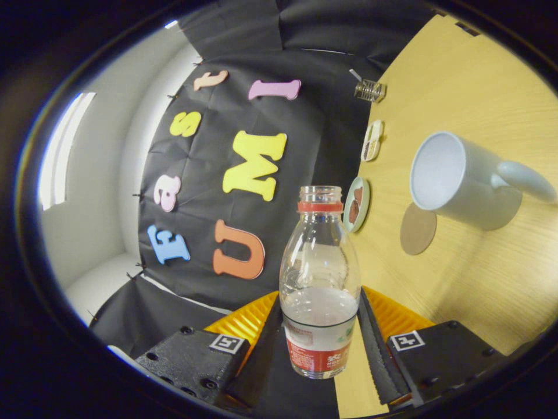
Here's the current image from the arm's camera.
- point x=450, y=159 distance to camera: 0.091 m
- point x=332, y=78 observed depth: 0.782 m
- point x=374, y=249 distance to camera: 0.417 m
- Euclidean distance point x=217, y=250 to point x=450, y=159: 0.977 m
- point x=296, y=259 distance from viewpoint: 0.106 m
